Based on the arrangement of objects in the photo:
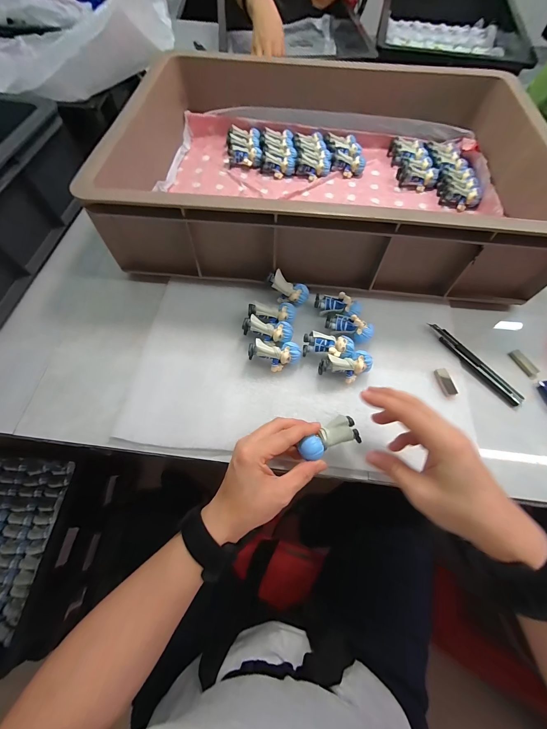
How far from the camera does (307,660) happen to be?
1.016ft

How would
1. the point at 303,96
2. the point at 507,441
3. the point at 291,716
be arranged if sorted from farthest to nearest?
the point at 303,96, the point at 507,441, the point at 291,716

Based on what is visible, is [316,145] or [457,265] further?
[316,145]

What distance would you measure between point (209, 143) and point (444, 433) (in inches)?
25.77

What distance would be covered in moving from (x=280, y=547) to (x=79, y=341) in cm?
48.5

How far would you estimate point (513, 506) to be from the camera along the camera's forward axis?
20.2 cm

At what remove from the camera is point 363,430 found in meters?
0.32

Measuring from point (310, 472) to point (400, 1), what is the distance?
128.3 cm

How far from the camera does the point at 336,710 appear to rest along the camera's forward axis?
0.720 ft

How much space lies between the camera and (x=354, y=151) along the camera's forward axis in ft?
1.72

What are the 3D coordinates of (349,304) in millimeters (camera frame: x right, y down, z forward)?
(99, -78, 367)

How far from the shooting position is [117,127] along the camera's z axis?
1.189 feet

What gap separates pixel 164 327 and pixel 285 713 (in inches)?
15.21

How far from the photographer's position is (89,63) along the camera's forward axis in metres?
0.41

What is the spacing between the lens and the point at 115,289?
16.24 inches

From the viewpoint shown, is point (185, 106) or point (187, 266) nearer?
point (187, 266)

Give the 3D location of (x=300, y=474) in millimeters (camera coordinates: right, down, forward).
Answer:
(25, 104, 265)

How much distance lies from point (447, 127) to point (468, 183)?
0.397 ft

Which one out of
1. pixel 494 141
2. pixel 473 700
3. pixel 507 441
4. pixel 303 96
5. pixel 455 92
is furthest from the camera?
pixel 473 700

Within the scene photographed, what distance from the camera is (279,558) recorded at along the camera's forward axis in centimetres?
51.0

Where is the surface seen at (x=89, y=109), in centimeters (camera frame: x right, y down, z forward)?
(-29.6, -40.9, 44.9)

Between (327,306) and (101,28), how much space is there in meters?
0.49
